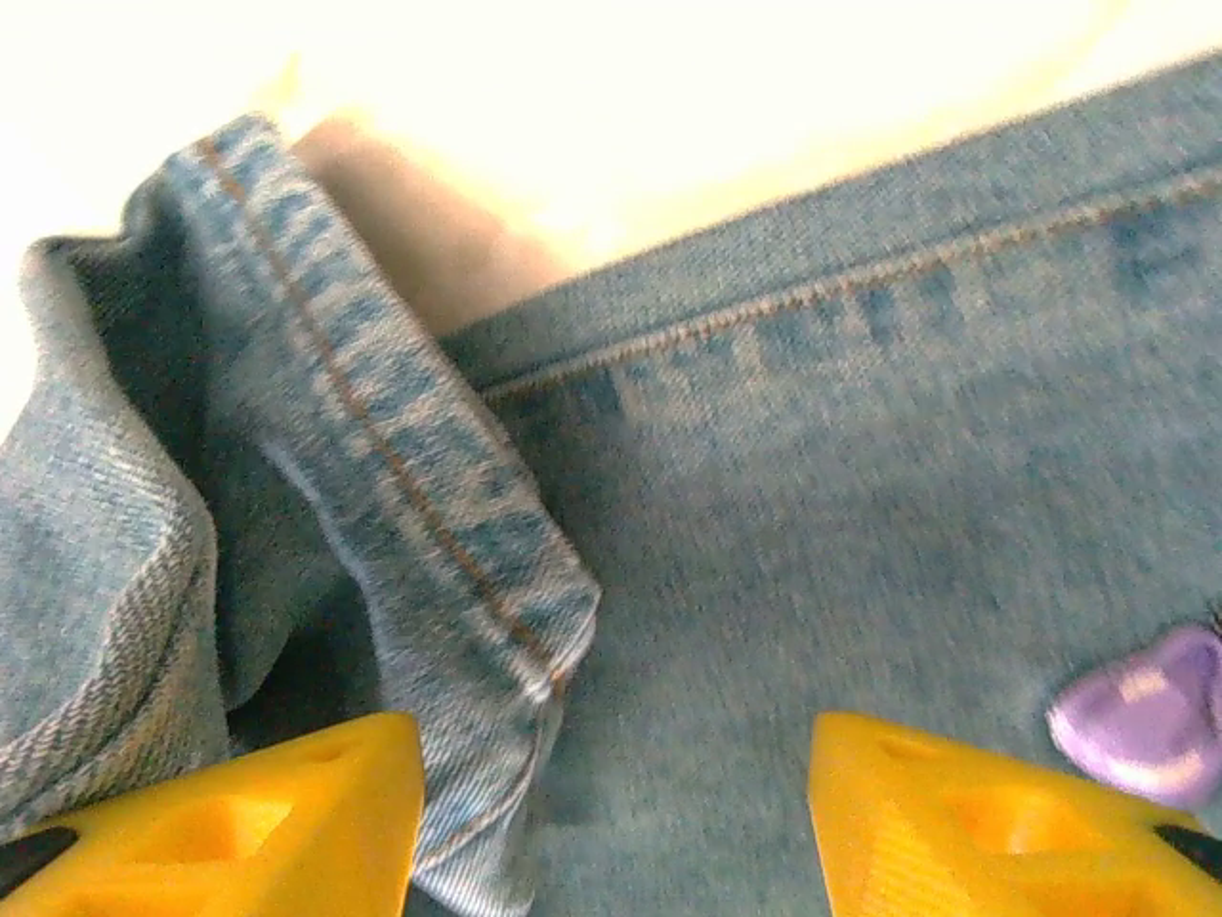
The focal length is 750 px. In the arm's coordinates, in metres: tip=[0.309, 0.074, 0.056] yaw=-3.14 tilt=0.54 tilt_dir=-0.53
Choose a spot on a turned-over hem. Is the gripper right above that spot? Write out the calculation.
Turned-over hem: at (382, 554)
Spot straight below the gripper: (730, 623)
Error right in the image ≈ -0.049 m
Error up in the image ≈ 0.015 m
Image right, in the arm's axes = (cos(yaw), sin(yaw)) = (cos(-3.14), sin(-3.14)) = (-1.000, -0.002)
Image up, in the arm's axes = (-sin(yaw), cos(yaw)) = (0.002, -1.000)
Move = error right * image right + error up * image up = -0.049 * (-1.000, -0.002) + 0.015 * (0.002, -1.000) = (0.049, -0.015) m
New position = tip + move = (0.309, 0.074) + (0.049, -0.015) = (0.358, 0.059) m
Distance to move = sqrt(0.049^2 + (-0.015)^2) = 0.051 m
Lined up (within 0.02 m)? 0.051 >= 0.02, so no
